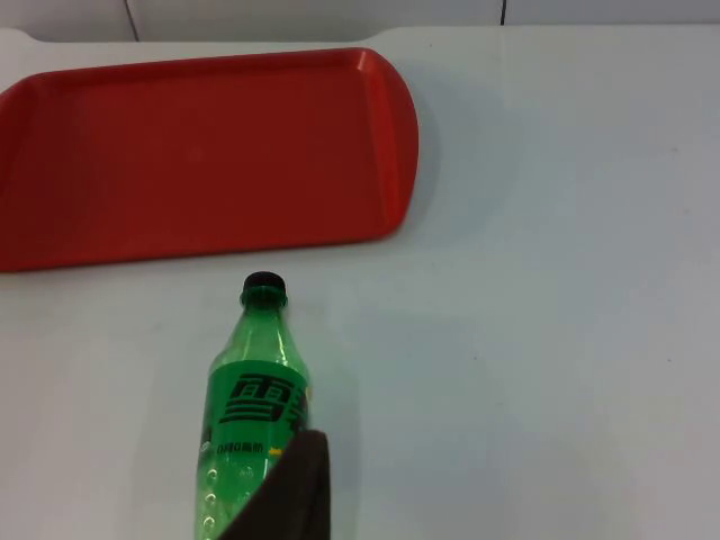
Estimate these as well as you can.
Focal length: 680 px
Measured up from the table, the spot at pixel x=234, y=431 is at 6.1 cm.
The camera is 38.5 cm above the table.
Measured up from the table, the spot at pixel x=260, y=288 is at 4.5 cm.
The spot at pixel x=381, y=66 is 2.0 cm above the table.
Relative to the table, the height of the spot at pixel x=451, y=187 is 0.0 cm.
